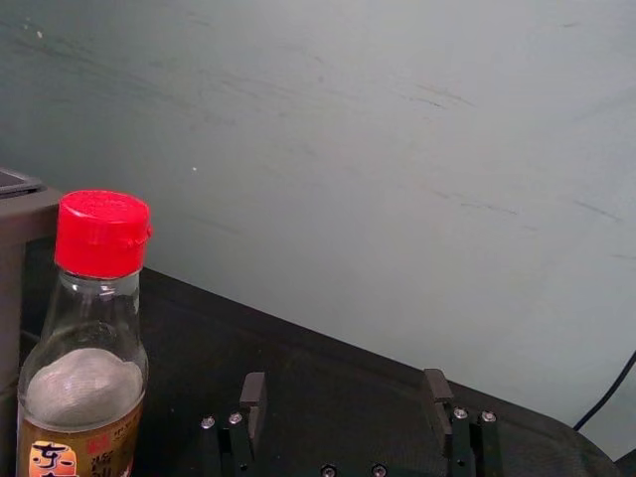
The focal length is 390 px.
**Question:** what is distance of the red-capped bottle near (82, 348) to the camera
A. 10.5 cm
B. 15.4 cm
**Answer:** B.

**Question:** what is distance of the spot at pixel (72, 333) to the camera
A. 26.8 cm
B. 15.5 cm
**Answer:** B.

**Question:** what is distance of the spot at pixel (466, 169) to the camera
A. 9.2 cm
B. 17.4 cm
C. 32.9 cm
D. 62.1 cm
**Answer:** D.

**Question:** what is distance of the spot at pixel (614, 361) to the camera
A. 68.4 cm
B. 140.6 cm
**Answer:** A.

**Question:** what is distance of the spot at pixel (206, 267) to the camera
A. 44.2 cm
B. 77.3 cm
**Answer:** B.

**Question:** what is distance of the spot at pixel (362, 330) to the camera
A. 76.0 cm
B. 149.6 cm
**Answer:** A.

